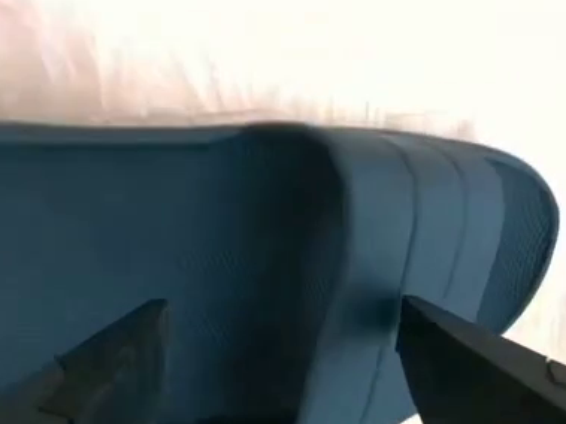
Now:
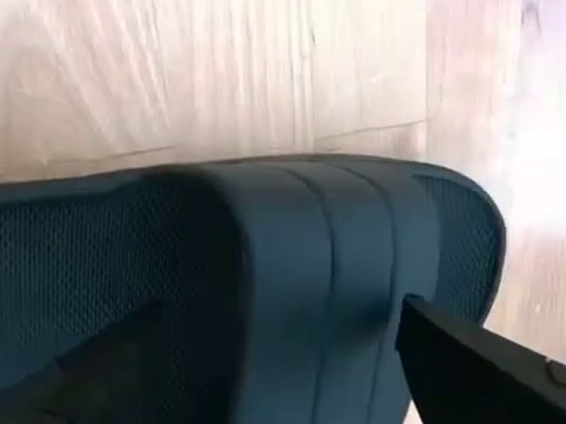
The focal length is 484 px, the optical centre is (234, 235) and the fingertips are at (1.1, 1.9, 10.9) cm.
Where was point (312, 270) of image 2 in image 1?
[395, 244]
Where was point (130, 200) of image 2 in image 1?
[228, 153]
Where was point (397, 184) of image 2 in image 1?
[474, 168]
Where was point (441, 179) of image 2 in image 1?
[510, 167]
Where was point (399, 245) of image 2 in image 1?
[466, 228]
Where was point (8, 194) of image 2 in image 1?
[122, 137]
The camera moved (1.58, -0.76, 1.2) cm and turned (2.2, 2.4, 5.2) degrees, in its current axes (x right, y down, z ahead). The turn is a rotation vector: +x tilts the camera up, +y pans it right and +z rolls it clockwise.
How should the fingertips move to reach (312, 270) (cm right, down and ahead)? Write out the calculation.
Match in image 1: (395, 244)
Lens distortion: small
Corrected for the turn = (395, 244) rotated by (-2.2, -2.4, -5.2) degrees = (374, 249)
Parallax in x = 374 - 312 = 62 px
Pixels from centre = 374 - 234 = 140 px
Depth = (focal length * move right - pixels from centre * move ahead) / parallax = (484 * 1.58 - 140 * 1.2) / 62 = (764.72 - 168) / 62 = 596.72 / 62 = 9.6 cm
Right of the camera = (x - centre x) * depth / focal length = (312 - 234) * 9.6 / 484 = 1.5 cm
Down from the camera = (y - centre y) * depth / focal length = (270 - 235) * 9.6 / 484 = 0.7 cm
From the fingertips = (right, down, depth) - fingertips = (1.5, 0.7, 9.6) - (1.1, 1.9, 10.9) = (0.4, -1.2, -1.3) cm
Would the fingertips close on that exact spot? maybe
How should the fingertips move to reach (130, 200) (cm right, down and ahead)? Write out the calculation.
Match in image 1: (228, 153)
Lens distortion: small
Corrected for the turn = (228, 153) rotated by (-2.2, -2.4, -5.2) degrees = (201, 174)
Parallax in x = 201 - 130 = 71 px
Pixels from centre = 201 - 234 = -33 px
Depth = (focal length * move right - pixels from centre * move ahead) / parallax = (484 * 1.58 - (-33) * 1.2) / 71 = (764.72 - (-39.6)) / 71 = 804.32 / 71 = 11.3 cm
Right of the camera = (x - centre x) * depth / focal length = (130 - 234) * 11.3 / 484 = -2.4 cm
Down from the camera = (y - centre y) * depth / focal length = (200 - 235) * 11.3 / 484 = -0.8 cm
From the fingertips = (right, down, depth) - fingertips = (-2.4, -0.8, 11.3) - (1.1, 1.9, 10.9) = (-3.5, -2.7, 0.4) cm
Would the fingertips close on that exact spot? no
